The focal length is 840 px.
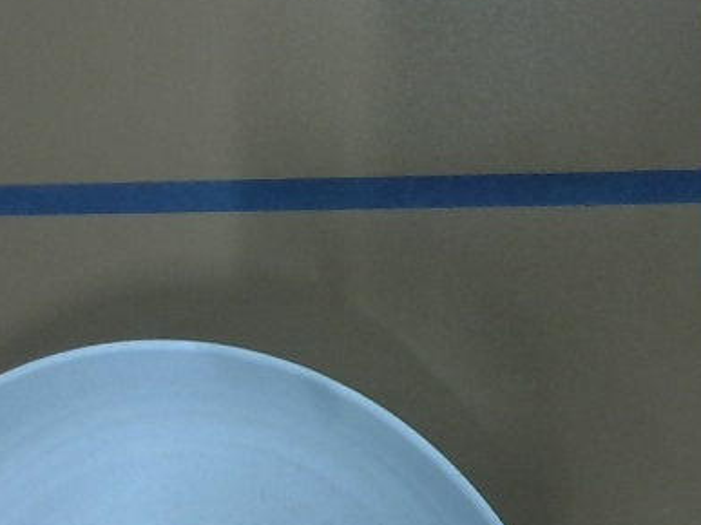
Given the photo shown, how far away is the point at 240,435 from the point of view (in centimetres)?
25.5

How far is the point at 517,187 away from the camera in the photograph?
0.25m

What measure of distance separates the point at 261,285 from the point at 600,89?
0.12 meters

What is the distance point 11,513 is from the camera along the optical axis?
0.27 meters

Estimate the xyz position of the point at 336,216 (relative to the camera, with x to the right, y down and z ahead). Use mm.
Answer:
(-4, -14, 259)

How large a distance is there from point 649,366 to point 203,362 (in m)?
0.13

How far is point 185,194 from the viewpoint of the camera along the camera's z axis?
26.8 cm

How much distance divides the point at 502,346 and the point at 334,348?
0.168 feet

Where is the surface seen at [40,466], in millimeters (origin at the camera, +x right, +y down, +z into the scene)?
(-91, 60, 263)

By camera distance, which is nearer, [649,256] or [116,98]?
[649,256]

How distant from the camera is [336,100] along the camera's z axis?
259mm

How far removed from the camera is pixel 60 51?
276 mm

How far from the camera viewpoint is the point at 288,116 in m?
0.26

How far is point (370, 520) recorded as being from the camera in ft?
0.82

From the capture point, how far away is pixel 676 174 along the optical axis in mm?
240

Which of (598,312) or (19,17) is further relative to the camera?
(19,17)

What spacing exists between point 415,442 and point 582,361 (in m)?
0.06

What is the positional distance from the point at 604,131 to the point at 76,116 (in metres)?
0.17

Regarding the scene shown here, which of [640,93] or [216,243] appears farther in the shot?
[216,243]

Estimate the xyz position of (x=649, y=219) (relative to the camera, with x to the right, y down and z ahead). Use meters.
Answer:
(0.089, -0.012, 0.241)

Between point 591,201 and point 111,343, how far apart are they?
15.4 cm
